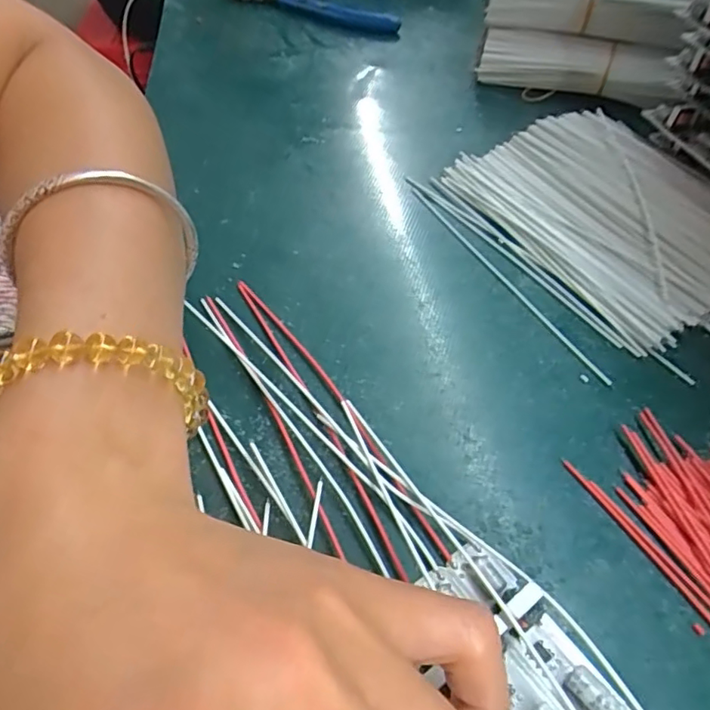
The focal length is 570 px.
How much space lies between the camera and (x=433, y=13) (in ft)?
1.350

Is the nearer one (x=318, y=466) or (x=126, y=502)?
(x=126, y=502)

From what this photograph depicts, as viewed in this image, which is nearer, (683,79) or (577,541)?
(577,541)

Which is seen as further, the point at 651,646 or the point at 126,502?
the point at 651,646

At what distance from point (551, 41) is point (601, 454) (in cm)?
25.9

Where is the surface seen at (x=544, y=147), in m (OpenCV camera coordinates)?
(0.099, -0.108, 0.296)

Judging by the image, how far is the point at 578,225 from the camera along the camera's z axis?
26.6cm

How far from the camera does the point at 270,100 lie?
1.148 feet

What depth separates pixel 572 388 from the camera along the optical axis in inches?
8.38

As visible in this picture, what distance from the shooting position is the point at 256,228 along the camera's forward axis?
10.69 inches

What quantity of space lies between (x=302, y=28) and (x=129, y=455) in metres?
0.391

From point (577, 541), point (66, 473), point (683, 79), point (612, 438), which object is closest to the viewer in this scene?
point (66, 473)

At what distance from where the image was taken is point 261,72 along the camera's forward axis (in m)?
0.370

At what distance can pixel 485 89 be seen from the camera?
35.4 cm

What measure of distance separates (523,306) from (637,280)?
0.169ft

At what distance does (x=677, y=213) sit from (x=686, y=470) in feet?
0.419

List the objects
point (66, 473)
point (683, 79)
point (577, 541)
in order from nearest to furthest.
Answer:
point (66, 473) < point (577, 541) < point (683, 79)

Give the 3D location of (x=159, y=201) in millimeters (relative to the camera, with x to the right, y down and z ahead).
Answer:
(-70, -55, 202)

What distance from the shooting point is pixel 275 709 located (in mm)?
86

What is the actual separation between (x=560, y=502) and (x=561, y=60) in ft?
0.888

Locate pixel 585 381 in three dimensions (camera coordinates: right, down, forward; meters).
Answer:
(0.087, 0.010, 0.214)

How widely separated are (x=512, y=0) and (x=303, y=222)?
188 mm

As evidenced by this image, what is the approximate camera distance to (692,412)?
0.207 m
